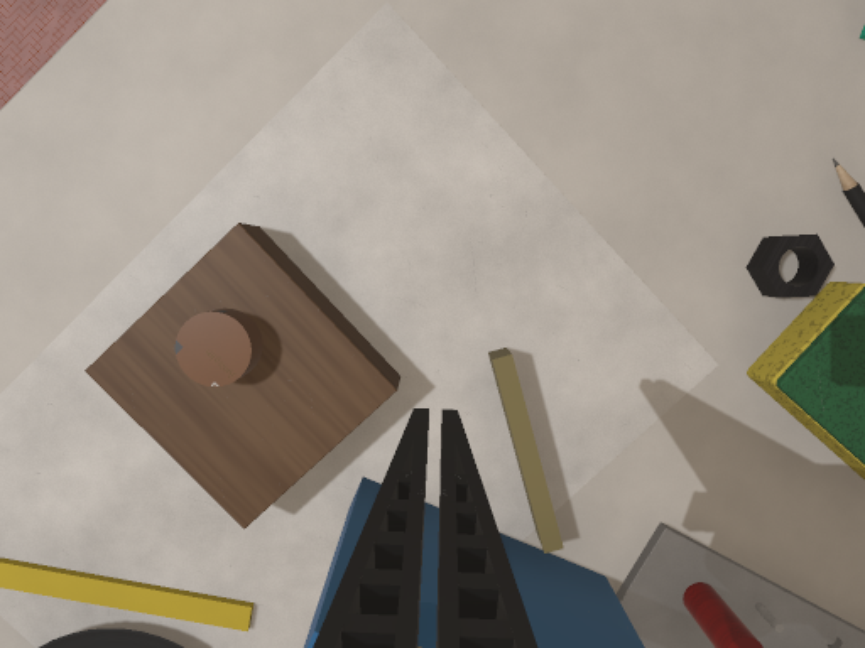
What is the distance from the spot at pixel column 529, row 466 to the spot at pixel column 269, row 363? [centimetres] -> 14.4
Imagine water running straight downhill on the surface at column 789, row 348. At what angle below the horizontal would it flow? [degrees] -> 90
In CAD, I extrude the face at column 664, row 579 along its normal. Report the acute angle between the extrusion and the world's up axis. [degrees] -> 0
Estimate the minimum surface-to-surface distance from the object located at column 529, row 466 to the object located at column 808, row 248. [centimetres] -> 13.7
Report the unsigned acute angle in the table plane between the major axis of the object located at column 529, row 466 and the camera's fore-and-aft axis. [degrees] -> 14
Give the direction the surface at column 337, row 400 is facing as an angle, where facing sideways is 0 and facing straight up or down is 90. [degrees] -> 90
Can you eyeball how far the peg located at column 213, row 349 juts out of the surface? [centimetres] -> 1.8
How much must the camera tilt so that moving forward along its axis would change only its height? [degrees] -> 6
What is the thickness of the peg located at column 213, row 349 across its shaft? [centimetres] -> 3.5
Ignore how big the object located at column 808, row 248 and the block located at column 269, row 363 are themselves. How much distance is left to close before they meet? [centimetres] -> 19.8
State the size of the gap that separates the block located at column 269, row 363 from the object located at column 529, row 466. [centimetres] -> 5.0
